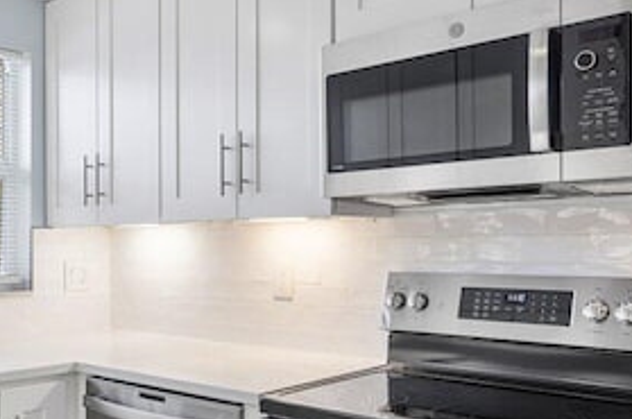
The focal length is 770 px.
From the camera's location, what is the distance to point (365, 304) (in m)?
2.41

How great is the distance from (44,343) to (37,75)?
1.06 metres

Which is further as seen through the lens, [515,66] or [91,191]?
[91,191]

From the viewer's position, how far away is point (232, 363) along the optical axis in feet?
7.59

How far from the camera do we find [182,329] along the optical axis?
2892 mm

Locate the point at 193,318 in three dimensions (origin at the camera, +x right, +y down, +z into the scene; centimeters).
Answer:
(-47, 41, 286)

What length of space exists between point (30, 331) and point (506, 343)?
1781 millimetres

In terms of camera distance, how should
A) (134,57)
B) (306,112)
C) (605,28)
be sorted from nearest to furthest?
(605,28) < (306,112) < (134,57)

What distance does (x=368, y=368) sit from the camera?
7.46ft

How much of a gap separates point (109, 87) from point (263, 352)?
109 centimetres

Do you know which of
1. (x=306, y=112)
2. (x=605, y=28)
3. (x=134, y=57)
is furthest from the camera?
(x=134, y=57)

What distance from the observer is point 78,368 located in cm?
228

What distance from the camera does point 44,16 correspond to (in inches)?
118

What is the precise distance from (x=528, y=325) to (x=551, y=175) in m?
0.51

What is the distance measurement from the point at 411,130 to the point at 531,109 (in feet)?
0.97

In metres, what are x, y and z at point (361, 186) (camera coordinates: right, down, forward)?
(0.10, -0.05, 1.99)

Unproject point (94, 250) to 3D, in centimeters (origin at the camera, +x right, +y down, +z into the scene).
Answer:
(-94, 17, 315)

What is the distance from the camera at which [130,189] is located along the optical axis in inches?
103

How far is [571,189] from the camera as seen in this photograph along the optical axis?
188cm

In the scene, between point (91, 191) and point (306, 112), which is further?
point (91, 191)

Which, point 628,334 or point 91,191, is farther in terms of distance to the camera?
point 91,191

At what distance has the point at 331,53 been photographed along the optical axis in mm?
2064

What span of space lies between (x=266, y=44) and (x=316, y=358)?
0.98m
